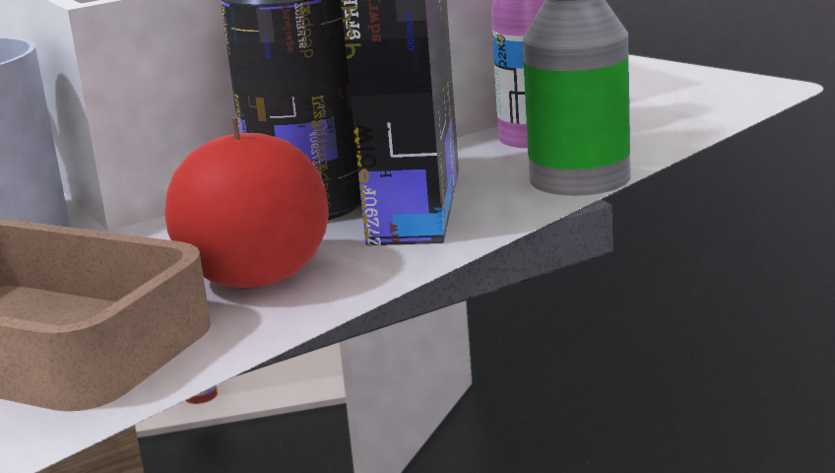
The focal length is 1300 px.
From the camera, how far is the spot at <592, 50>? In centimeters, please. About 66.4 centimetres
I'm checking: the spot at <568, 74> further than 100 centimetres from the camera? No
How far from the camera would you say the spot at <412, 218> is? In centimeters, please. About 64.3 centimetres
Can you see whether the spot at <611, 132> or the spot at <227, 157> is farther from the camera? The spot at <611, 132>
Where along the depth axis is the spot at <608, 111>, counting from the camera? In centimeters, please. About 67.9 centimetres
